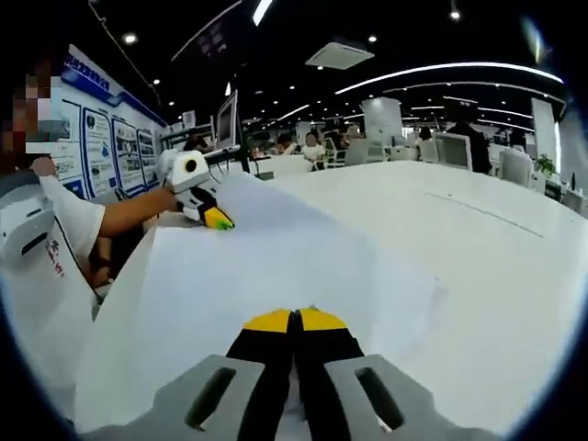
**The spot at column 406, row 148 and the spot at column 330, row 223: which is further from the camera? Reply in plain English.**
The spot at column 406, row 148, I'd say.

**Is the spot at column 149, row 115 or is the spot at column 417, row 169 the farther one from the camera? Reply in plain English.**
It would be the spot at column 149, row 115.

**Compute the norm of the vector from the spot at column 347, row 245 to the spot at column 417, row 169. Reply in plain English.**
Roughly 654 millimetres in a straight line.

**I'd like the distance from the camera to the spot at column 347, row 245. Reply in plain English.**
About 200 millimetres from the camera.

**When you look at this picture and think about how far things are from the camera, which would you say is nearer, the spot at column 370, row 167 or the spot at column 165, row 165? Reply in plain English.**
The spot at column 165, row 165 is nearer the lens.

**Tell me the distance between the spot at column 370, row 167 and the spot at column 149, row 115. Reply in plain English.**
Straight line: 4687 millimetres.

